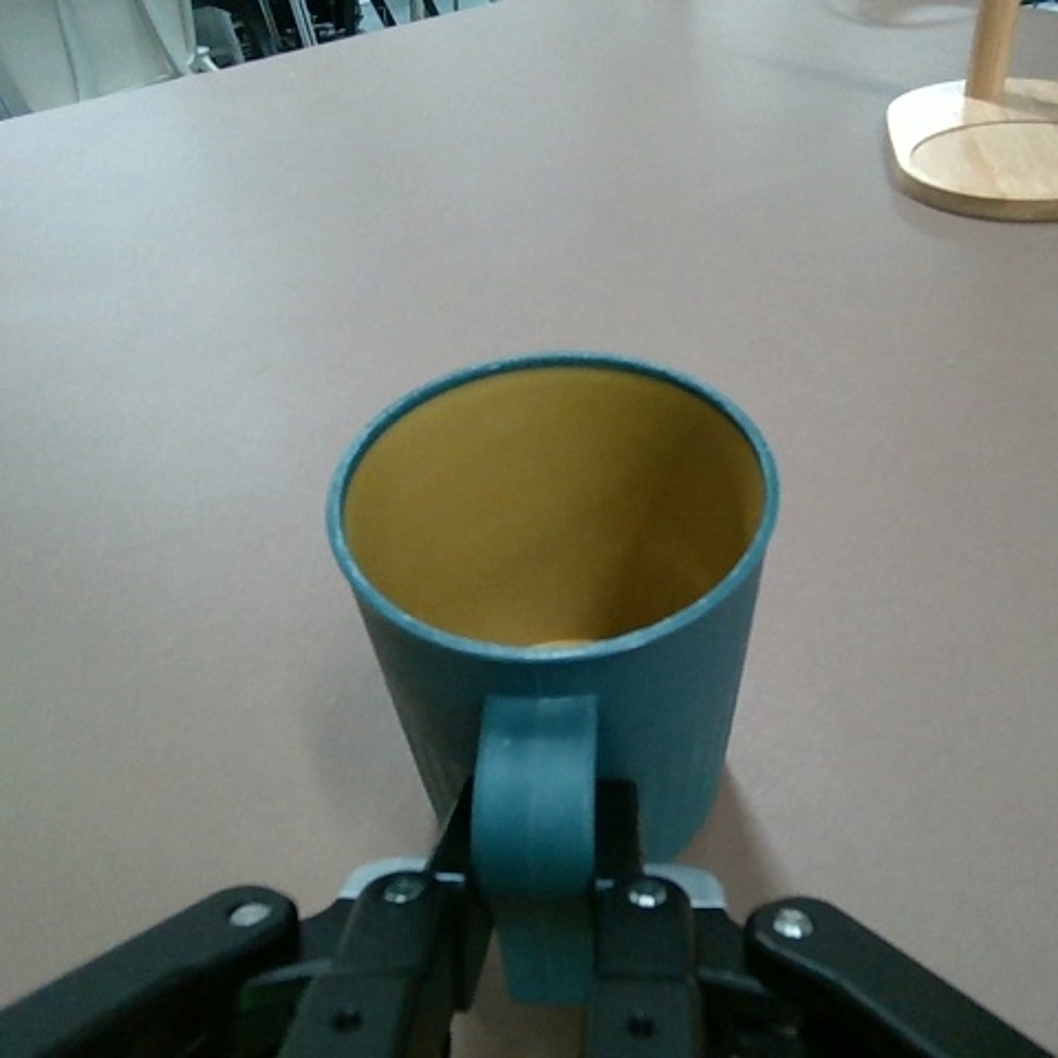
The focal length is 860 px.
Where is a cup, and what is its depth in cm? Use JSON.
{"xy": [554, 519], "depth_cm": 19.6}
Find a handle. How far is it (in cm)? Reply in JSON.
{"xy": [534, 781], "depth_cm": 11.9}
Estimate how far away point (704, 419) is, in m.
0.168
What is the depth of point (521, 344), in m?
0.404
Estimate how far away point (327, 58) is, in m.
0.927
